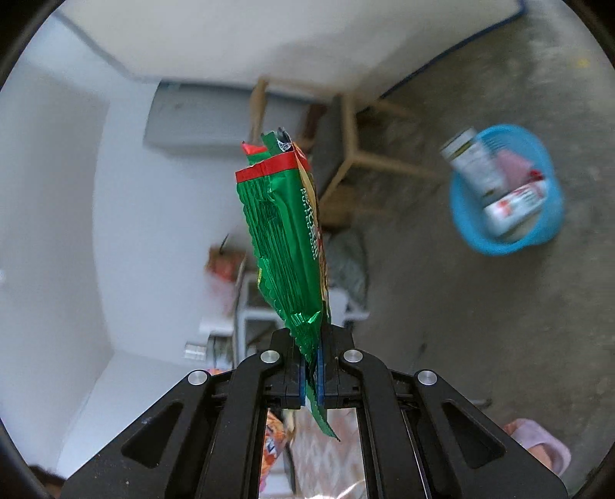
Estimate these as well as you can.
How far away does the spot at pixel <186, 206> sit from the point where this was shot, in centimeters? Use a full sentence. Seen from the camera, the spot at pixel <186, 206> lies at a depth of 205.8 cm.
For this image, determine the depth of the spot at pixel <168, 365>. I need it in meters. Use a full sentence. In camera coordinates, the spot at pixel <168, 365> has a depth of 2.317 m.
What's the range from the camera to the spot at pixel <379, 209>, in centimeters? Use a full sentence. The distance from the camera to the spot at pixel <379, 209> is 119.4 cm.
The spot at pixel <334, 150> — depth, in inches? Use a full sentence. The camera is separated from the spot at pixel <334, 150> by 28.5 in.
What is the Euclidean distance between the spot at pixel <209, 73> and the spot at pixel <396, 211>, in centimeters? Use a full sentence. Measured in 3D, the distance from the spot at pixel <209, 73> to the spot at pixel <396, 211> is 146.2 cm.
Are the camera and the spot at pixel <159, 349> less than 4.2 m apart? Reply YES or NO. YES
